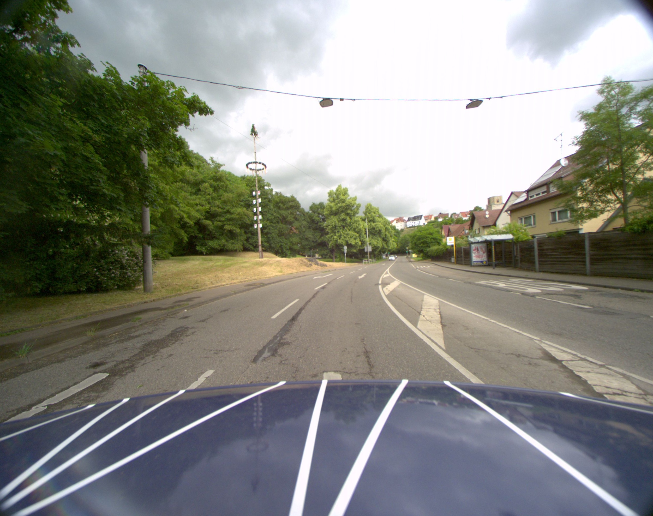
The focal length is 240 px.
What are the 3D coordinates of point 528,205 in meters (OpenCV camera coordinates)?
(23.36, -6.08, 27.66)

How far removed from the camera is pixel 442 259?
130ft

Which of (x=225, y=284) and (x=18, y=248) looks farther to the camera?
(x=225, y=284)

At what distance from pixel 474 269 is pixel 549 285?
929 centimetres

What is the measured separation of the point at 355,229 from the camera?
45.1 m

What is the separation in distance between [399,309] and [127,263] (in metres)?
12.0

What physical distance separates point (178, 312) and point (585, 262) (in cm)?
1774

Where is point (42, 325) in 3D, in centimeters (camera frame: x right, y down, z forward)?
(-745, 176, 615)

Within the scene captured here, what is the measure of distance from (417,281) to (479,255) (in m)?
11.5

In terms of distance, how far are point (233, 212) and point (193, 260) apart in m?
12.2

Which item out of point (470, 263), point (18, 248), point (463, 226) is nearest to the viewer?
point (18, 248)

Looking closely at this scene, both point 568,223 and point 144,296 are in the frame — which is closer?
point 144,296

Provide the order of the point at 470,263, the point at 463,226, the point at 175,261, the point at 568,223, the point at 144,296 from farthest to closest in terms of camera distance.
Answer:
the point at 463,226
the point at 470,263
the point at 175,261
the point at 568,223
the point at 144,296

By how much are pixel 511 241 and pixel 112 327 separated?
23868 mm

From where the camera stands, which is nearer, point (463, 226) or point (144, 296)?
point (144, 296)

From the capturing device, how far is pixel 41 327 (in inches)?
236

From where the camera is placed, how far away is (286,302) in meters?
9.24

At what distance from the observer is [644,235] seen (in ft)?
30.5

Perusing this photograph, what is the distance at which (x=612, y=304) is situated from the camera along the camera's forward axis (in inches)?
280

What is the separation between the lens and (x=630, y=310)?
6412mm

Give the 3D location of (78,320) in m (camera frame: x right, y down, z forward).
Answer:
(-6.94, 1.75, 6.59)

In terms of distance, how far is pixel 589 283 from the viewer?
10.0 m

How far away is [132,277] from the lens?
10.8 metres
